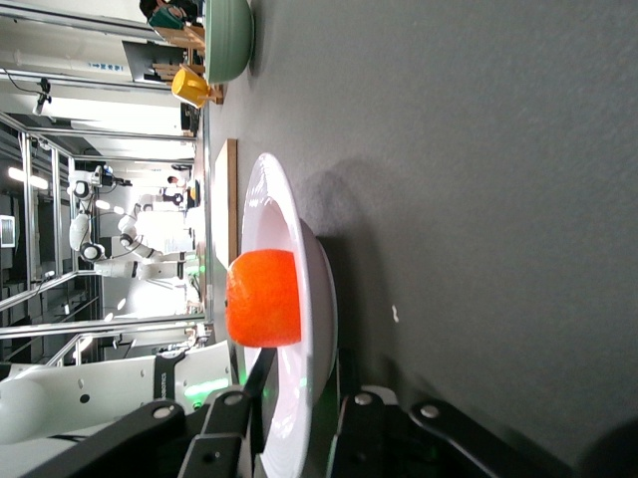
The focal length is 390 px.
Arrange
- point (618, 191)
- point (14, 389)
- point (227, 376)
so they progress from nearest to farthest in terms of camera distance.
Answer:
point (618, 191) < point (14, 389) < point (227, 376)

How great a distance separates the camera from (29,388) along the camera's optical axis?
1.911ft

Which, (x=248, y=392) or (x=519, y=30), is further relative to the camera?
(x=248, y=392)

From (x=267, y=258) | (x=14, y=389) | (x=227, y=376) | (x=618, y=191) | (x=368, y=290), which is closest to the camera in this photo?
(x=618, y=191)

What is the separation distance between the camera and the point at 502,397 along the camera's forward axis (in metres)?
0.113

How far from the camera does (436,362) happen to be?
143 millimetres

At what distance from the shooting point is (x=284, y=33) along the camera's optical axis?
34.7cm

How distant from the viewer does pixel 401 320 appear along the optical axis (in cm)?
16.6

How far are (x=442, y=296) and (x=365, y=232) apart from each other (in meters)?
0.066

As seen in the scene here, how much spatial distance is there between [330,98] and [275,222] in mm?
105

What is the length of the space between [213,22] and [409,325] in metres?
0.439

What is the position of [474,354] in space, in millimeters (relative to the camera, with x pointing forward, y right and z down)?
(124, 49, 37)

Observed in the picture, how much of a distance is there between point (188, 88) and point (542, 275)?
980 millimetres

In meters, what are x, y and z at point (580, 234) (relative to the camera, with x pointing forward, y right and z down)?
(0.090, 0.061, -0.001)

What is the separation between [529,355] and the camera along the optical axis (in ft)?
0.341

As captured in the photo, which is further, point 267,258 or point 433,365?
point 267,258

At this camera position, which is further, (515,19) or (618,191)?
(515,19)

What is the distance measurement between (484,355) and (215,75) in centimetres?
49.2

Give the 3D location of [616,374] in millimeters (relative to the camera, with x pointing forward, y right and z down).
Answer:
(83, 64, 29)

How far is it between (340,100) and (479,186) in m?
0.131

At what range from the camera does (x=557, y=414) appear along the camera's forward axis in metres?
0.096

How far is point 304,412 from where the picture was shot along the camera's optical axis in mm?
163

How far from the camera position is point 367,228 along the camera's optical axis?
196mm
